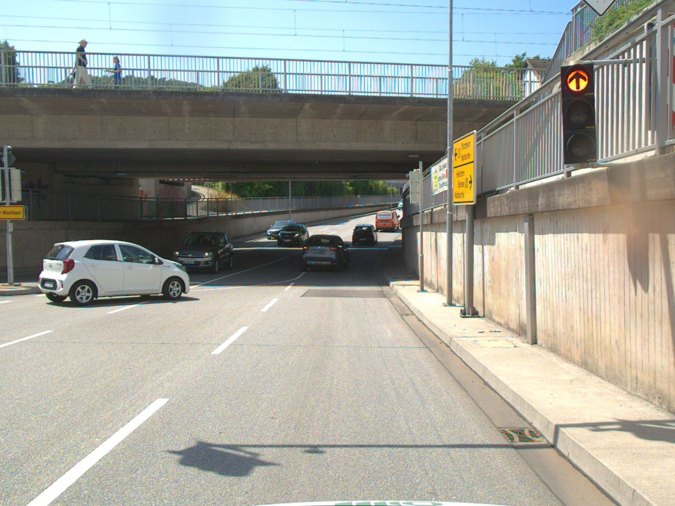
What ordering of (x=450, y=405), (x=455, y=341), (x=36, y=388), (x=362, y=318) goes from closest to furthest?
(x=450, y=405) → (x=36, y=388) → (x=455, y=341) → (x=362, y=318)

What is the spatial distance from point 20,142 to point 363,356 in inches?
834

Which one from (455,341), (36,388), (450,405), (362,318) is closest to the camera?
(450,405)

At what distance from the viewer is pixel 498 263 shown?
12.0 meters

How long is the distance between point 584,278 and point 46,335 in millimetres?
8561

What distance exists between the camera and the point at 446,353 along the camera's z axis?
389 inches

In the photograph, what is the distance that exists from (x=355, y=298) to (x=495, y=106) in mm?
11305

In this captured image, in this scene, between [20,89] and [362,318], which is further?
[20,89]

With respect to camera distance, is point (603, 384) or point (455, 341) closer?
point (603, 384)

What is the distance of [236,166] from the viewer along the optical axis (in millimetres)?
37658

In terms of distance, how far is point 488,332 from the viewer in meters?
10.9

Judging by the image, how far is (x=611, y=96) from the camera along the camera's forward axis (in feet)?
23.1

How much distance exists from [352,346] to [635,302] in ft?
16.2

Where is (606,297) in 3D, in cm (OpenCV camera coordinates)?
(283, 45, 712)

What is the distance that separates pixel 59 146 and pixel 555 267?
22.4 meters

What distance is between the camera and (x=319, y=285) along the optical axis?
2357cm

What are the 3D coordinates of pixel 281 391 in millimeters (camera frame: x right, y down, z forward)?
(-598, 1413, 7304)

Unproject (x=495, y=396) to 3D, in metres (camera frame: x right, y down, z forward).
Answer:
(1.66, 1.44, 7.11)

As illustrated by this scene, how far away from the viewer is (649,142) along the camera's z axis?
6.18 m

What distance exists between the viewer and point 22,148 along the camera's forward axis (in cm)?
2600

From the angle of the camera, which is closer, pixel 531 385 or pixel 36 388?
pixel 531 385

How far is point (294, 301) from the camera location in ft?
58.6

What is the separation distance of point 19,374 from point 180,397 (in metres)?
2.47
